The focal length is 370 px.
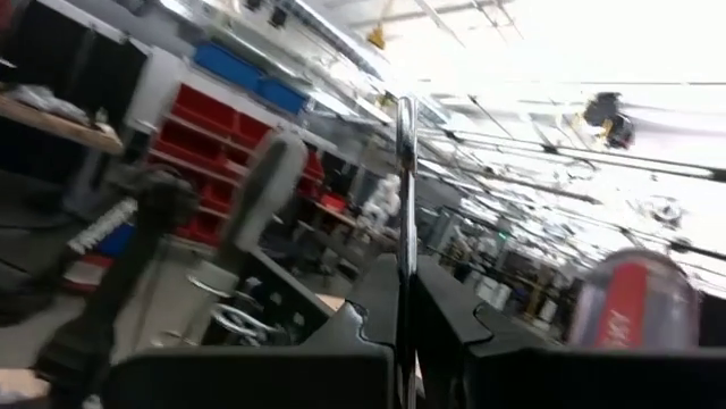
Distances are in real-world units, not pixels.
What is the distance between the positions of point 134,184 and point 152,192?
0.03 m

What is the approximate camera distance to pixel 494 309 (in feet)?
0.23

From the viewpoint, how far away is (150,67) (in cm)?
351.6

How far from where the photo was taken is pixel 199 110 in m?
3.16

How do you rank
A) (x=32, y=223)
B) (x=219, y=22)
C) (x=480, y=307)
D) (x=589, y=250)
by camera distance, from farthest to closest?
(x=589, y=250)
(x=219, y=22)
(x=32, y=223)
(x=480, y=307)

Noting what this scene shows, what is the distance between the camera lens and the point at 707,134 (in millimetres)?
3305

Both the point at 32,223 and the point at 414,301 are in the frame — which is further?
the point at 32,223

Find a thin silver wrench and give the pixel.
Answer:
(405, 170)

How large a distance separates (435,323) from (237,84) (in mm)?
3668

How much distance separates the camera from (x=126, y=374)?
35mm

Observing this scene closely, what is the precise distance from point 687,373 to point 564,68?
162.66 inches

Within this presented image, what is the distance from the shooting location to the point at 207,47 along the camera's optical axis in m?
3.20

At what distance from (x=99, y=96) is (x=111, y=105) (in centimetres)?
11.7

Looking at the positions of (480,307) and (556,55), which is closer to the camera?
(480,307)

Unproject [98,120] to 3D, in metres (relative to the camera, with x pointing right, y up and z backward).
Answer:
(-1.537, 0.492, -2.096)

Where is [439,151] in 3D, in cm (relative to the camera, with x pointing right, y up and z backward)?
(112.7, 82.7, -555.5)

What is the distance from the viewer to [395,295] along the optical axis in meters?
0.08

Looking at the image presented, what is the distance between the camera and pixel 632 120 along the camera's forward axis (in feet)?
11.82
